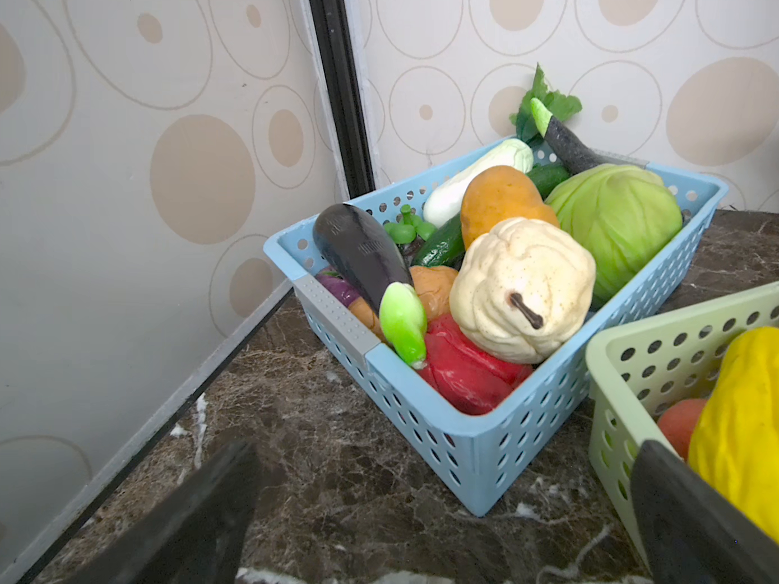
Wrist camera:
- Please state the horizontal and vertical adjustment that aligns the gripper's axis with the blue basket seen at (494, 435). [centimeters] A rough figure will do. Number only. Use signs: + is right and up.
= 2, -4
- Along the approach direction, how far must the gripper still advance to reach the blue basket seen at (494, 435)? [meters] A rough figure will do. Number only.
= 0.04
